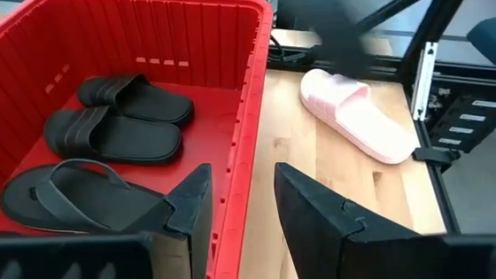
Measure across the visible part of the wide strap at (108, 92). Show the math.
Physical size ~ 10.4 cm
Edges: (92, 103), (136, 74)
Size in pixels = sqrt((136 - 92)**2 + (103 - 74)**2) = 53 px
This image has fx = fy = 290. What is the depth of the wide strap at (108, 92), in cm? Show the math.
Distance = focal length * physical size / size in pixels = 290 * 10.4 / 53 = 56.9 cm
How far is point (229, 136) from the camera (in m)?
0.539
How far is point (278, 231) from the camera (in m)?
0.421
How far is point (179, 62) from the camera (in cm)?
60.1
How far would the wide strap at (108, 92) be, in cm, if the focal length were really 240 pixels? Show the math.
Distance = focal length * physical size / size in pixels = 240 * 10.4 / 53 = 47.1 cm
